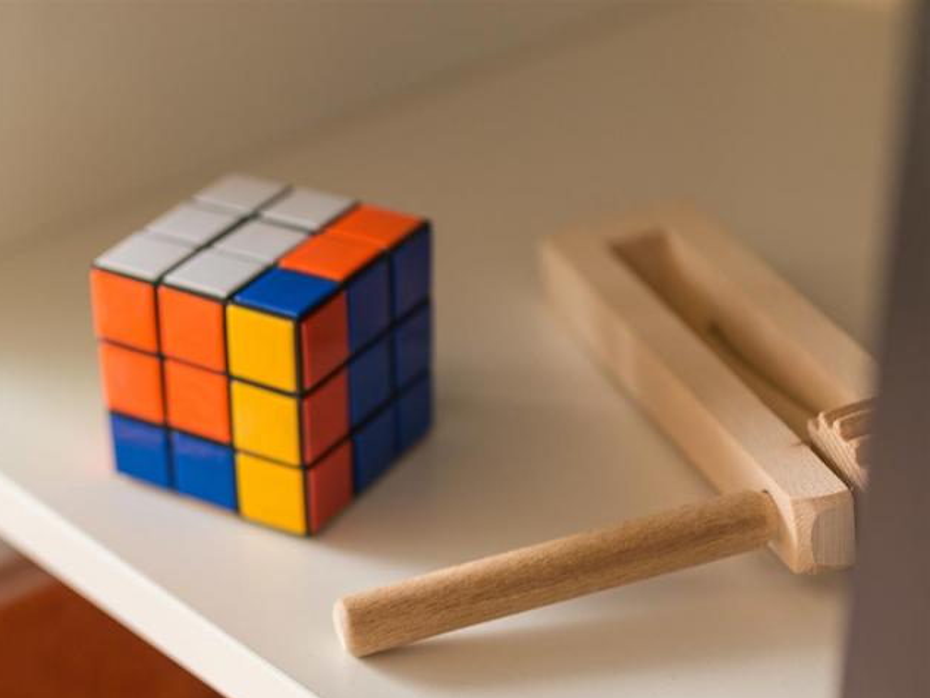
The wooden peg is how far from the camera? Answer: I'd say 0.625 meters.
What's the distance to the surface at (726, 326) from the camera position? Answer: Close to 0.705 meters.
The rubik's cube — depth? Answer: 0.650 meters or so.
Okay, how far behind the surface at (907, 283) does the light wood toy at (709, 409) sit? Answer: Depth difference is 0.162 meters.
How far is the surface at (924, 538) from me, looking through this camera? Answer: I'd estimate 0.499 meters.
